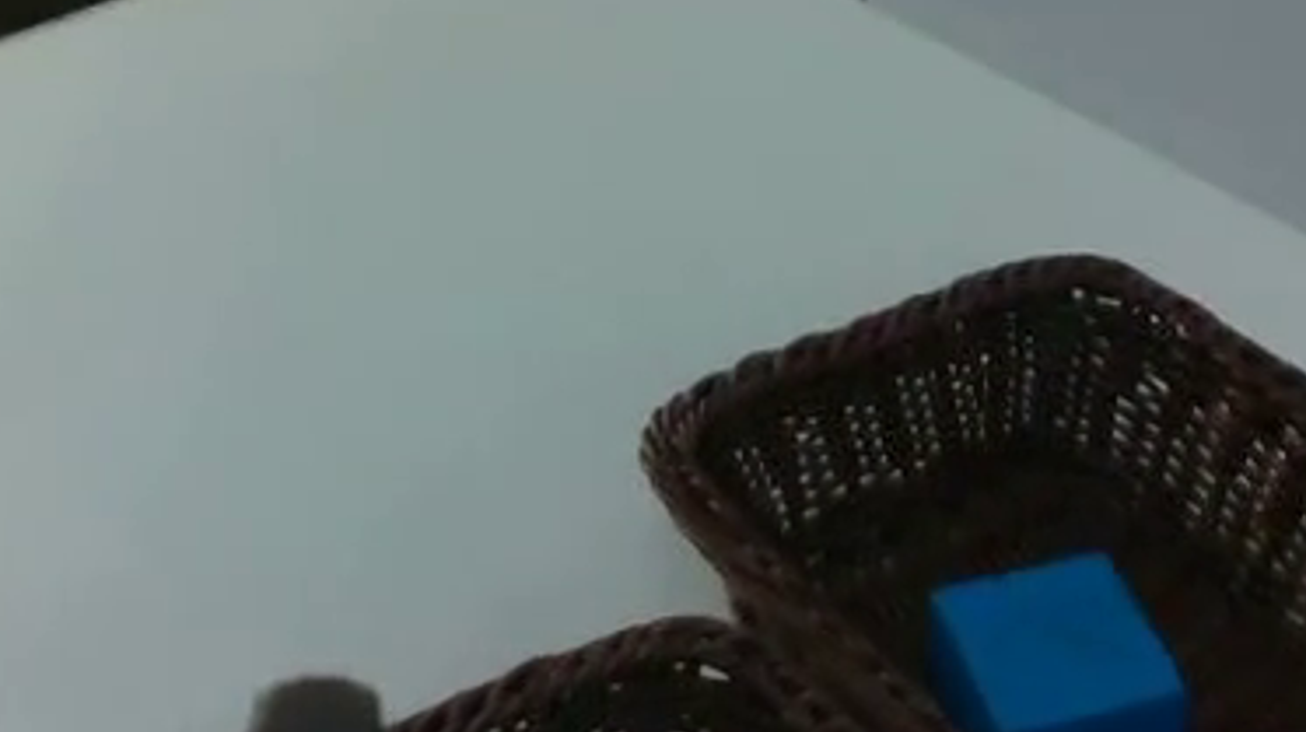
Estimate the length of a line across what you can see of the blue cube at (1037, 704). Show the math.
Real size ≈ 5.6 cm
Edges: (963, 729), (1169, 660)
Apparent size = √((1169 - 963)² + (729 - 660)²) = 217 px
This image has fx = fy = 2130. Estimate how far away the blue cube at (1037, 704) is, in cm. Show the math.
Depth = focal length · real size / apparent size = 2130 · 5.6 / 217 = 55.0 cm
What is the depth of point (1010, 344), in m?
0.690
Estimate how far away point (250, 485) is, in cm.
72.3
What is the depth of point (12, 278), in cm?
82.1
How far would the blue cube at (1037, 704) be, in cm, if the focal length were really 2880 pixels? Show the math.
Depth = focal length · real size / apparent size = 2880 · 5.6 / 217 = 74.3 cm
